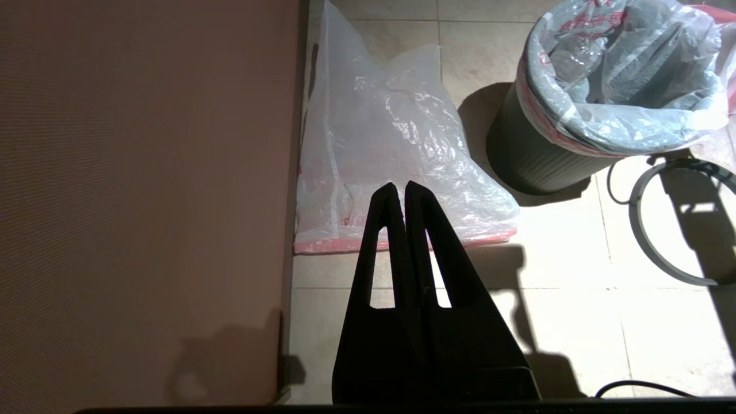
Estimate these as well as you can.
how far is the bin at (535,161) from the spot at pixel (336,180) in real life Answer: about 34.6 cm
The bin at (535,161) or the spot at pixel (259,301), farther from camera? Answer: the bin at (535,161)
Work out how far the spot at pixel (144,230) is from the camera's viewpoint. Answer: about 25.4 cm
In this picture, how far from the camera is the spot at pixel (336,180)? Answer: about 70.9 cm
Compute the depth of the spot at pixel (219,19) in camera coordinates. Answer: about 36.4 cm
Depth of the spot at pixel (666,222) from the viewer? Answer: about 74.1 cm
